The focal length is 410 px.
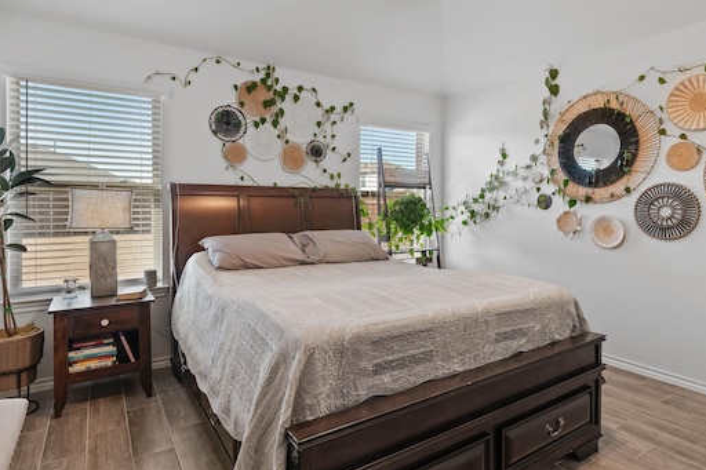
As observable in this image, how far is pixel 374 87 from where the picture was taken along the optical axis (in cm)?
438

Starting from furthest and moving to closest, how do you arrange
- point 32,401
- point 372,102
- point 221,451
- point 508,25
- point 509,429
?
point 372,102, point 508,25, point 32,401, point 221,451, point 509,429

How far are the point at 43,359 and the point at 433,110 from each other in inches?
173

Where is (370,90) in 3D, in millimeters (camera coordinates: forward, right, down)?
(4356, 191, -1581)

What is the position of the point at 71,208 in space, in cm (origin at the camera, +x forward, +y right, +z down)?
(265, -180, -17)

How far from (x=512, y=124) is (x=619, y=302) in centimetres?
194

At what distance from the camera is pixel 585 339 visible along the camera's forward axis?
6.91ft

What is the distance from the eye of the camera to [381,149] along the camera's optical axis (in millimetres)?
4419

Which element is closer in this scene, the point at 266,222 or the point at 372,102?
the point at 266,222

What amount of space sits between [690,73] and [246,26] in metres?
3.37

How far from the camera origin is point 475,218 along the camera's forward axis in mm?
4553

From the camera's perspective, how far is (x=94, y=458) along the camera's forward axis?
7.04 feet

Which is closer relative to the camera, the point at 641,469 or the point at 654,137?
the point at 641,469

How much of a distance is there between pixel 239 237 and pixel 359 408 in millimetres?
1950

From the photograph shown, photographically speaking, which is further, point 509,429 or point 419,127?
point 419,127

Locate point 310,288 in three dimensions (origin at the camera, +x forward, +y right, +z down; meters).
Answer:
(2.14, -0.22, 0.28)

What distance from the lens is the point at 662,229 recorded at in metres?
3.03

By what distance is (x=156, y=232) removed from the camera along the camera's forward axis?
3377 millimetres

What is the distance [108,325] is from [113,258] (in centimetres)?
49

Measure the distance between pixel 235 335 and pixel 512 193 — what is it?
3270 millimetres

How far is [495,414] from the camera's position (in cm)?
174

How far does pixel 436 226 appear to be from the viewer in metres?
4.44

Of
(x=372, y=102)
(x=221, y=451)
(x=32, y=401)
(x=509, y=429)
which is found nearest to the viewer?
(x=509, y=429)
